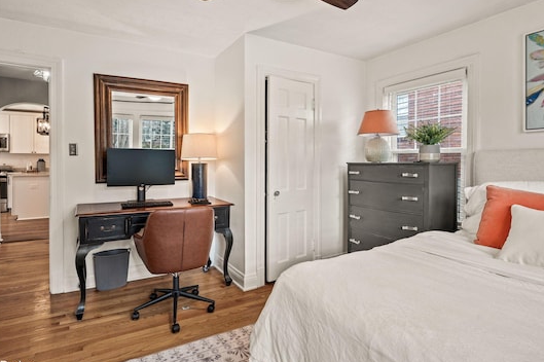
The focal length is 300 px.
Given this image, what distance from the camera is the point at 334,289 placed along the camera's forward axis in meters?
1.31

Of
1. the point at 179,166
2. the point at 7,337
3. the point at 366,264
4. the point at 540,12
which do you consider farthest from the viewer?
the point at 179,166

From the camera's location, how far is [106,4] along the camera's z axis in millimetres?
2223

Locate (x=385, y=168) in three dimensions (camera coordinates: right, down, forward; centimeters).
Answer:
(107, -13, 299)

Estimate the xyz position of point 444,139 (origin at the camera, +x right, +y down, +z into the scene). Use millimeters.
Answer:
(1678, -416, 3099)

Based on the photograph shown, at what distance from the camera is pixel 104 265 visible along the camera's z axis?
2.78m

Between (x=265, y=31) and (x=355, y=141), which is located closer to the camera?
(x=265, y=31)

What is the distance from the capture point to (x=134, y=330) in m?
2.22

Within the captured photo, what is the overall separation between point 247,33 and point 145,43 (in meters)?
1.10

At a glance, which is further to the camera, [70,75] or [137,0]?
[70,75]

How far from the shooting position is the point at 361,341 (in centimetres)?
107

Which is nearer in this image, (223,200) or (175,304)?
(175,304)

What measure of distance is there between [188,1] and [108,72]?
48.6 inches

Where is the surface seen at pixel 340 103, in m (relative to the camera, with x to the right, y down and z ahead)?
(0.81, -0.93, 3.64)

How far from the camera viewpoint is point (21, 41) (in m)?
2.48

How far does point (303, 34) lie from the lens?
116 inches

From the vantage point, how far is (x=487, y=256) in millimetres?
1790

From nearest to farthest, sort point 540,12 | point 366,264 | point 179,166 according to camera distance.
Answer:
point 366,264 → point 540,12 → point 179,166

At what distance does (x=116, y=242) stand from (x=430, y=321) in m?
2.91

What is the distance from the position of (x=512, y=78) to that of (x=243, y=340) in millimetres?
2969

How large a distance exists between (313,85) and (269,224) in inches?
62.6

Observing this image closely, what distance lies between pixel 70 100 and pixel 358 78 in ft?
10.6

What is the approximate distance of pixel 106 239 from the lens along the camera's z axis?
244 cm
